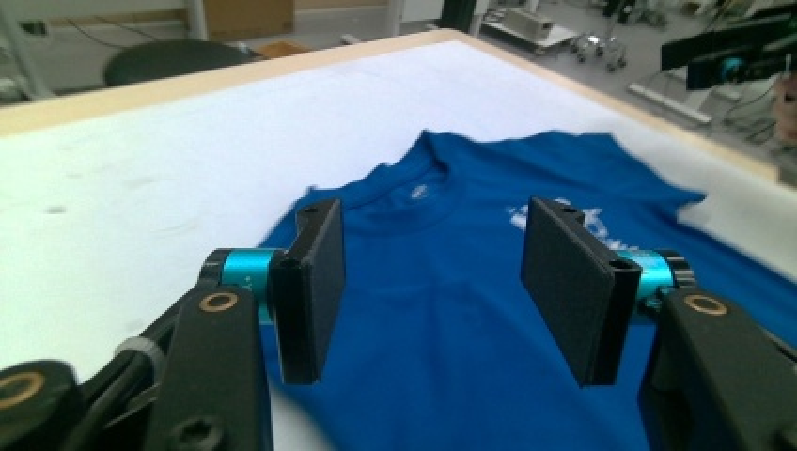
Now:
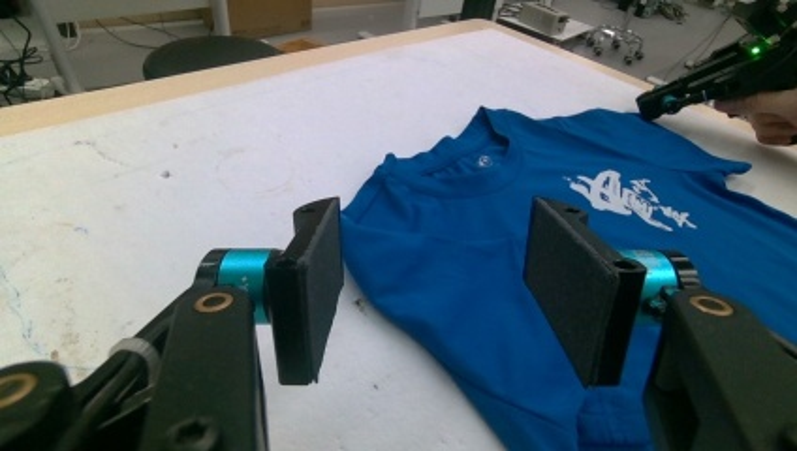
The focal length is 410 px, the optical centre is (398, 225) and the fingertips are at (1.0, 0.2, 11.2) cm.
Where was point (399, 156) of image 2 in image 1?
[326, 187]
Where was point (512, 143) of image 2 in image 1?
[453, 171]
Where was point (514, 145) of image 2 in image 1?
[455, 173]
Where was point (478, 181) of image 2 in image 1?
[409, 216]
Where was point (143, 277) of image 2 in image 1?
out of view
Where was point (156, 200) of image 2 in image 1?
[37, 240]
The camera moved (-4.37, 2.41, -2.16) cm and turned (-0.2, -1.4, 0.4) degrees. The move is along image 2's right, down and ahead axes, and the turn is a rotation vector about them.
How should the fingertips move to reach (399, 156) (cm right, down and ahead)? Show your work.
In image 1: (326, 187)
Lens distortion: small
With the camera's turn undone = (326, 187) rotated by (0.2, 1.4, -0.4) degrees = (336, 186)
Parallax in x = 336 - 399 = -63 px
Pixels from centre = 336 - 398 = -62 px
Depth = (focal length * move right - pixels from centre * move ahead) / parallax = (410 * (-4.37) - (-62) * (-2.16)) / (-63) = (-1791.7 - 133.92) / (-63) = -1925.62 / (-63) = 30.6 cm
Right of the camera = (x - centre x) * depth / focal length = (399 - 398) * 30.6 / 410 = 0.1 cm
Down from the camera = (y - centre y) * depth / focal length = (156 - 225) * 30.6 / 410 = -5.1 cm
From the fingertips = (right, down, depth) - fingertips = (0.1, -5.1, 30.6) - (1.0, 0.2, 11.2) = (-0.9, -5.3, 19.4) cm
If I closed now, would that point be between the fingertips? no
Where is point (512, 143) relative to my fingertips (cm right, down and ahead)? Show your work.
In image 1: (453, 171)
Lens distortion: small
With the camera's turn undone = (453, 171) rotated by (0.2, 1.4, -0.4) degrees = (463, 169)
Parallax in x = 463 - 512 = -49 px
Pixels from centre = 463 - 398 = 65 px
Depth = (focal length * move right - pixels from centre * move ahead) / parallax = (410 * (-4.37) - 65 * (-2.16)) / (-49) = (-1791.7 - (-140.4)) / (-49) = -1651.3 / (-49) = 33.7 cm
Right of the camera = (x - centre x) * depth / focal length = (512 - 398) * 33.7 / 410 = 9.4 cm
Down from the camera = (y - centre y) * depth / focal length = (143 - 225) * 33.7 / 410 = -6.7 cm
From the fingertips = (right, down, depth) - fingertips = (9.4, -6.7, 33.7) - (1.0, 0.2, 11.2) = (8.4, -6.9, 22.5) cm
If I closed now, would that point be between the fingertips? no
